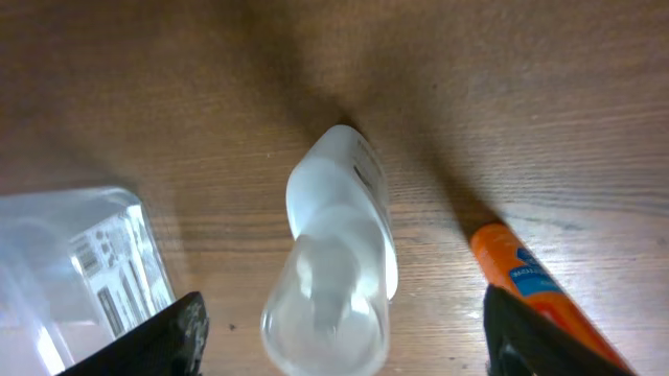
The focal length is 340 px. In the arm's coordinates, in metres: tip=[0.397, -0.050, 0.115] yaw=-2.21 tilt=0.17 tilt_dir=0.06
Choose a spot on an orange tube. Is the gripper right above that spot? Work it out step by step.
Orange tube: at (514, 272)
Spot straight below the gripper: (354, 186)
Offset right in the picture ≈ 0.081 m
Offset up in the picture ≈ -0.025 m
Picture right, in the arm's axes = (cos(yaw), sin(yaw)) = (cos(-2.21), sin(-2.21)) = (-0.597, -0.803)
Picture up, in the arm's axes = (-sin(yaw), cos(yaw)) = (0.803, -0.597)
Move = offset right × picture right + offset up × picture up = 0.081 × (-0.597, -0.803) + (-0.025) × (0.803, -0.597) = (-0.068, -0.050) m
New position = tip + move = (0.397, -0.050) + (-0.068, -0.050) = (0.329, -0.100) m
Length of the move = √((-0.068)² + (-0.050)²) = 0.084 m
Lined up (within 0.02 m)? 0.084 ≥ 0.02, so no
